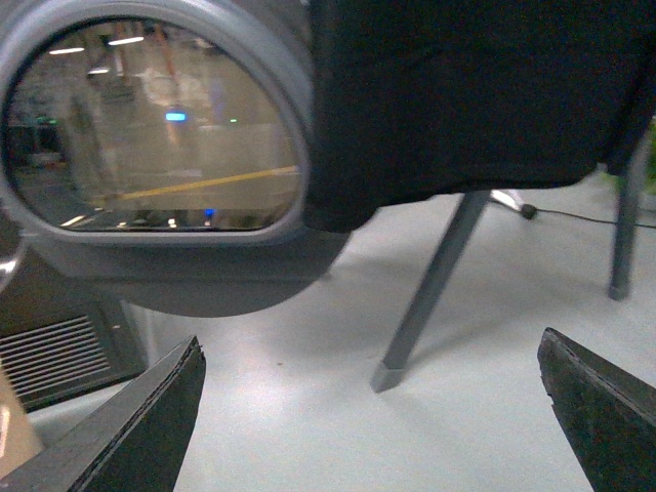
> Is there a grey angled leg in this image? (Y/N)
Y.
